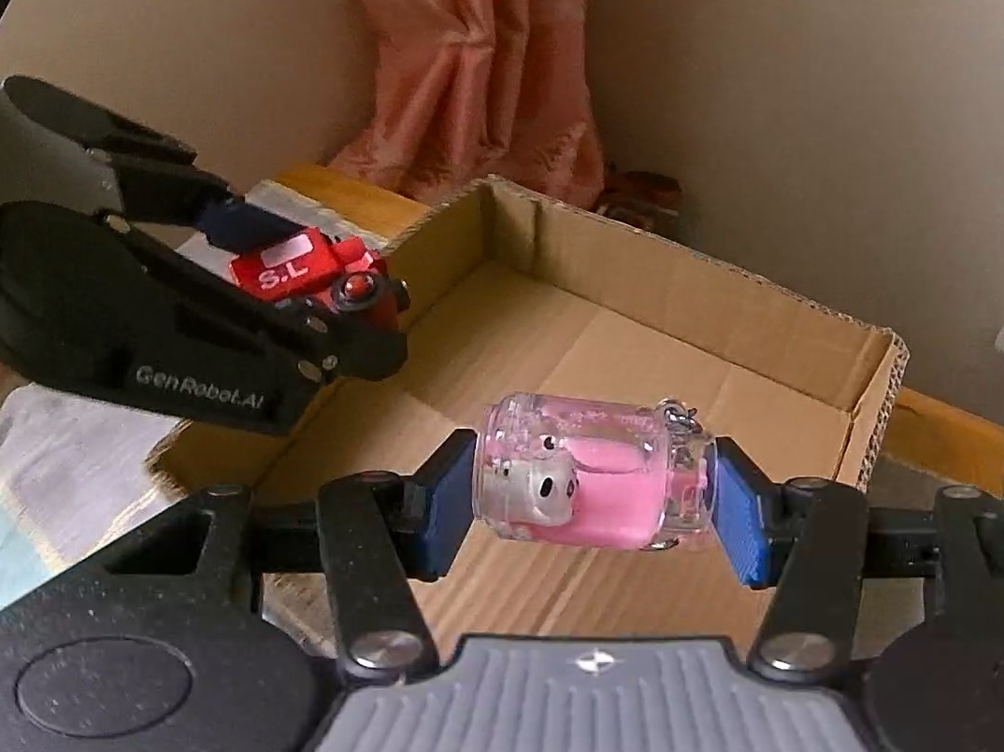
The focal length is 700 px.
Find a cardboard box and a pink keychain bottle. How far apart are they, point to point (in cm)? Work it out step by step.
Cardboard box: at (533, 292), depth: about 41.5 cm
Pink keychain bottle: at (564, 470), depth: about 12.8 cm
Offset across the image: about 4.3 cm
Depth offset = 41.5 - 12.8 = 28.7 cm
Straight-line distance = sqrt(offset across the image^2 + depth offset^2) = sqrt(4.3^2 + 28.7^2) = 29.0 cm
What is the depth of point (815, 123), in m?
0.837
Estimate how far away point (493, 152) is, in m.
0.762
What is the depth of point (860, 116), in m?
0.797
